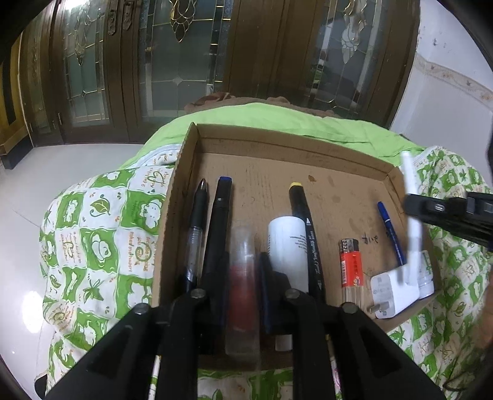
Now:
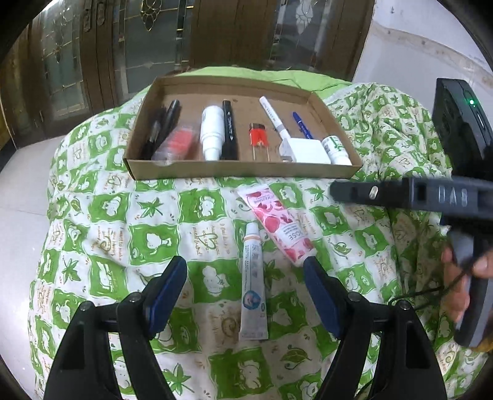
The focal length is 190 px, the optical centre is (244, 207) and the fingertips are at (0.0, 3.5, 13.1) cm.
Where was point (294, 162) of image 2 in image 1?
[393, 314]
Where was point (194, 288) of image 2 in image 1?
out of view
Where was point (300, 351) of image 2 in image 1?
out of view
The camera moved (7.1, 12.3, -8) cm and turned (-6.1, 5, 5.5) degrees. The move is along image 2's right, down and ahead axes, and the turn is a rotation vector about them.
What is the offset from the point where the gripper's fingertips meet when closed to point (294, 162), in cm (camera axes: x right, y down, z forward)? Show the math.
Match in image 1: (393, 314)
Lens distortion: too large to triangulate
Depth by eye ≈ 20.1 cm
Right of the camera ≈ 5.5 cm
Down from the camera ≈ -5.0 cm
From the fingertips = (right, down, depth) - fingertips = (5.5, -5.0, 20.1) - (0.0, 3.5, 13.1) = (5.5, -8.5, 7.0) cm
If I closed now, would that point be between the fingertips? no
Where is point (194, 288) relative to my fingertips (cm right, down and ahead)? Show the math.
Match in image 1: out of view, so can't triangulate
Depth by eye ≈ 13.0 cm
Right of the camera ≈ -3.8 cm
Down from the camera ≈ 6.1 cm
From the fingertips = (right, down, depth) - fingertips = (-3.8, 6.1, 13.0) - (0.0, 3.5, 13.1) = (-3.8, 2.6, -0.1) cm
If I closed now, would that point be between the fingertips? no
